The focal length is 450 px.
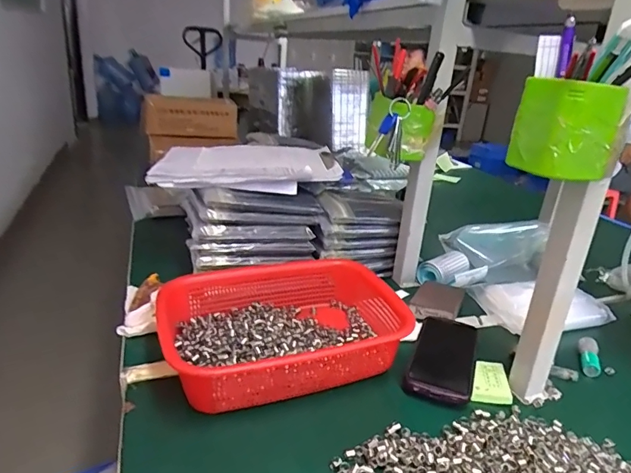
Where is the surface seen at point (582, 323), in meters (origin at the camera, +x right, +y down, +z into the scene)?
(0.418, 0.137, 0.673)

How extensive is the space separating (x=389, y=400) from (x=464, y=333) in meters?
0.183

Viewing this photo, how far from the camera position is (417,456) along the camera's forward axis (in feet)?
1.410

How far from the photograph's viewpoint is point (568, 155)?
1.252 feet

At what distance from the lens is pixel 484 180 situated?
1.703 m

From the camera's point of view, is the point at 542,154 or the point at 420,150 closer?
the point at 542,154

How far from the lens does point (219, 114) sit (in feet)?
4.892

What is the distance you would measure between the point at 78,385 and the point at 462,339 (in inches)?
70.07

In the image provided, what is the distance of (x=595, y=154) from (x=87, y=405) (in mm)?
2011

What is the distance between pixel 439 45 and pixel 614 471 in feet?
1.885

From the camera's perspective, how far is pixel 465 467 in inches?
16.44

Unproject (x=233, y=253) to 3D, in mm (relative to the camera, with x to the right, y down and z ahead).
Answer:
(-127, 27, 717)

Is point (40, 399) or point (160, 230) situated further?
point (40, 399)

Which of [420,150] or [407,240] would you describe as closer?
[420,150]

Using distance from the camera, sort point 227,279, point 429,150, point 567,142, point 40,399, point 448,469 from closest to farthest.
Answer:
point 567,142 < point 448,469 < point 227,279 < point 429,150 < point 40,399

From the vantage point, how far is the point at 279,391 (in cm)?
48.9

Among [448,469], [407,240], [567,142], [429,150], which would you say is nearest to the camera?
[567,142]

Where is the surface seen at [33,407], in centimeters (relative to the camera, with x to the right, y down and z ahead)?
(-106.9, 65.3, 179.9)

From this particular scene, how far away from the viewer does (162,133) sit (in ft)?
4.951

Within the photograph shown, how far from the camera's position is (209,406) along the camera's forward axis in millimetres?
475

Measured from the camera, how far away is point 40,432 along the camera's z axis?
177.1 cm

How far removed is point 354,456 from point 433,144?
46.7 cm

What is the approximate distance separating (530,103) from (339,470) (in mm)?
384
